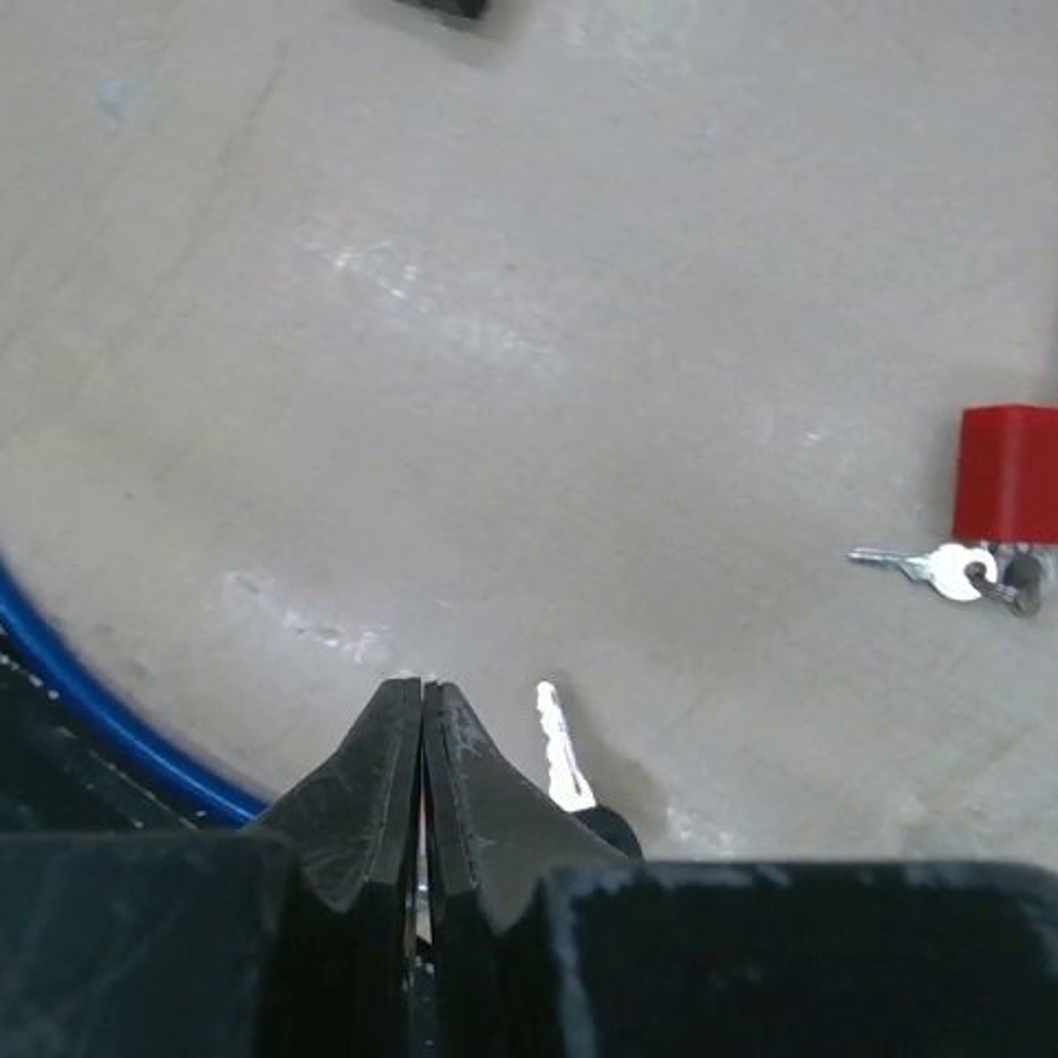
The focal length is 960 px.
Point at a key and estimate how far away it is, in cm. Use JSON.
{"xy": [951, 563], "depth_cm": 23.6}
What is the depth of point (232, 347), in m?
0.301
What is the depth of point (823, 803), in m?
0.249
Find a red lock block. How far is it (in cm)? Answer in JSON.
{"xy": [1037, 468], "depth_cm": 20.8}
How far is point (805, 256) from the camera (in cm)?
24.7
